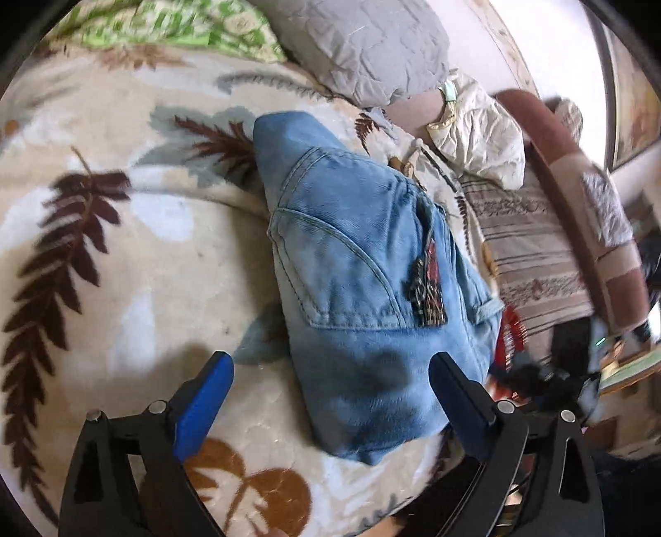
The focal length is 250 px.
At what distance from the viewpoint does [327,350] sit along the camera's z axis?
13.1 centimetres

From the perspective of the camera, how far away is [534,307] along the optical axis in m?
0.468

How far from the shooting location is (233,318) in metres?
0.143

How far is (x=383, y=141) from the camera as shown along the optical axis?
0.413 metres

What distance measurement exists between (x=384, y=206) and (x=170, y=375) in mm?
158

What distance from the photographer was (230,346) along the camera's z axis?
0.446 feet

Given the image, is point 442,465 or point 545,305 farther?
point 545,305

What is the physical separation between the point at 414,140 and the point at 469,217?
0.838ft

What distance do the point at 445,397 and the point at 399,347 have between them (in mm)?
43

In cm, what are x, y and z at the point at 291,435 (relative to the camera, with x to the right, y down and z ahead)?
(-2.3, 9.4, 13.6)

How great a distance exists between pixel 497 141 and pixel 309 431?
849 millimetres

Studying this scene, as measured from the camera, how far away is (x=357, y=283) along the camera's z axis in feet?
0.441

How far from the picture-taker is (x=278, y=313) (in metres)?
0.164

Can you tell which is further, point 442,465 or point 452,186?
point 452,186

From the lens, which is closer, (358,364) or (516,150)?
(358,364)

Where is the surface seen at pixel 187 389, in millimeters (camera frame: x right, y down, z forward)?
(-53, 40, 79)

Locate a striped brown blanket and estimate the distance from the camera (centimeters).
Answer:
(537, 256), 50.7 centimeters

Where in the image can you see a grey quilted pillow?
(360, 46)

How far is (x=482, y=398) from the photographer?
7.3 cm

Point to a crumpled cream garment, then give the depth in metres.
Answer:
(479, 132), 0.566 metres
